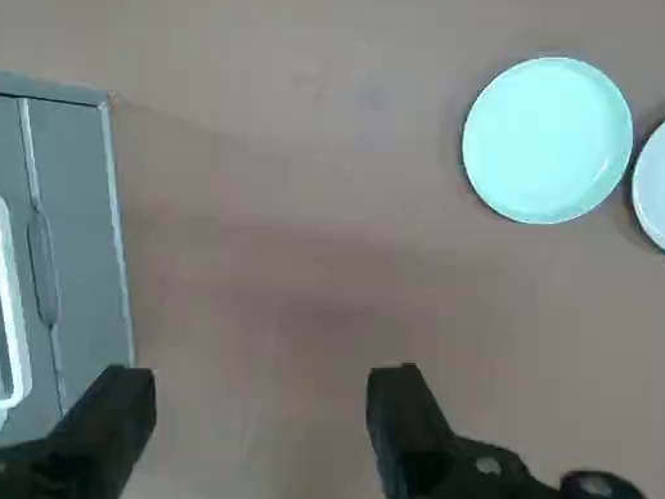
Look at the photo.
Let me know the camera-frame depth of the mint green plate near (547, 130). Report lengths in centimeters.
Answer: 56.2 cm.
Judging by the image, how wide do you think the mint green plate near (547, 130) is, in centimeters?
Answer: 18.5 cm.
